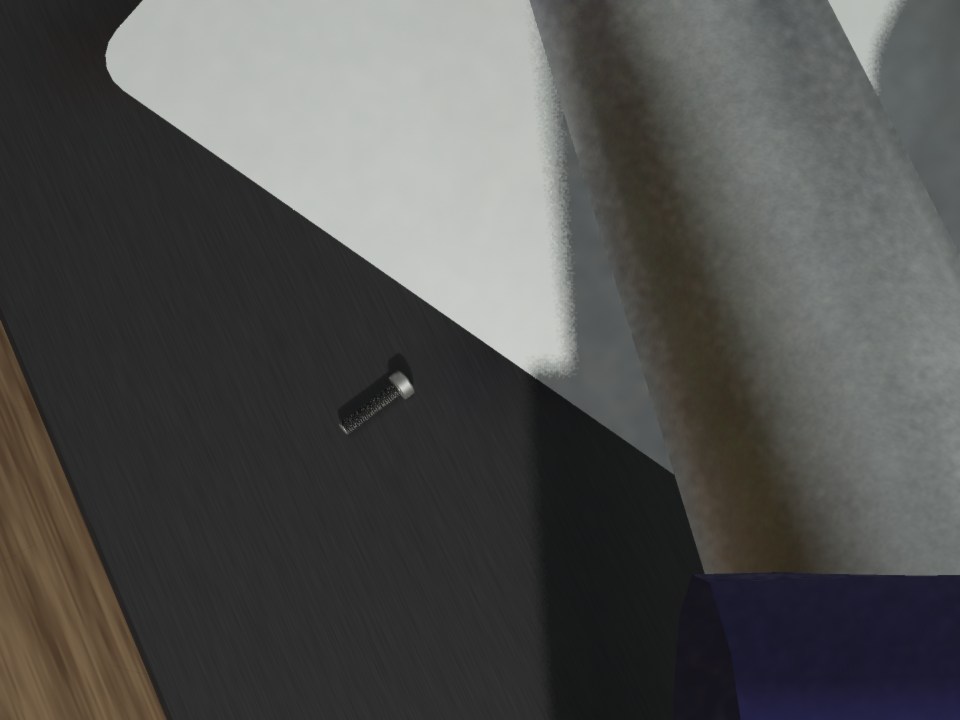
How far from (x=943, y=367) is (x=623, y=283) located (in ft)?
0.226

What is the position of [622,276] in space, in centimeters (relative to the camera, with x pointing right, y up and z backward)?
(2.6, 1.5, -30.1)

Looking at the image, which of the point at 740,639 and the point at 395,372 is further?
the point at 395,372

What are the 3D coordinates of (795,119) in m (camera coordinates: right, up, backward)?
(0.054, 0.041, -0.288)

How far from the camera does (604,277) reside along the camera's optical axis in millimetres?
583

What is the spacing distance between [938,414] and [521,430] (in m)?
0.330

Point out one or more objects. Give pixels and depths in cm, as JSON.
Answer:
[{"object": "bolt", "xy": [379, 401], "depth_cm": 56.3}]

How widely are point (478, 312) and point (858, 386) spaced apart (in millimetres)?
338

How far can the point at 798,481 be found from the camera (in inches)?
9.50

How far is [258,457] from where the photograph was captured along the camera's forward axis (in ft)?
1.850

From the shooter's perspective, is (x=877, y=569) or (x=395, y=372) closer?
(x=877, y=569)

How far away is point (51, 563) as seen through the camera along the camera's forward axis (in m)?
1.272

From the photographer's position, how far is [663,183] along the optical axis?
0.955 ft

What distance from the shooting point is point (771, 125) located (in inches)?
11.31

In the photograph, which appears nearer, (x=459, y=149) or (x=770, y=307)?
(x=770, y=307)

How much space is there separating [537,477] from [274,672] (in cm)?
10.8

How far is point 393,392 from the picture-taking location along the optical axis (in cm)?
56.4

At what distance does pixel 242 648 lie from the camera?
545 mm
